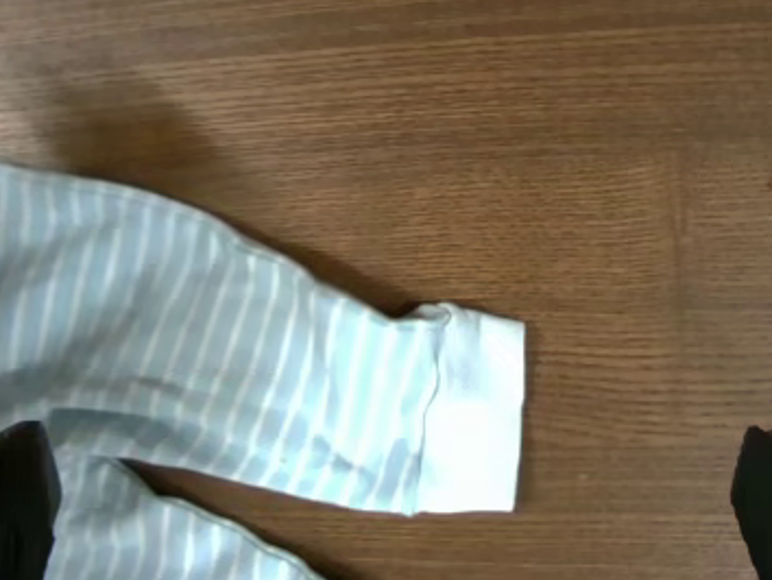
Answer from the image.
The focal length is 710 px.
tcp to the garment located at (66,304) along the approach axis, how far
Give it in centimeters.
16.0
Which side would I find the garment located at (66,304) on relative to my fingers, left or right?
left
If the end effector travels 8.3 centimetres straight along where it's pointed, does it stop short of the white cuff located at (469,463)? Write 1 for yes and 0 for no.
1
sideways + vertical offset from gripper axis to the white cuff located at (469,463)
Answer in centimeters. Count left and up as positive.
-2.0, -11.8
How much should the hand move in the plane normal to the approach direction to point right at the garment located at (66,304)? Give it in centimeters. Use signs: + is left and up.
13.6, -8.0
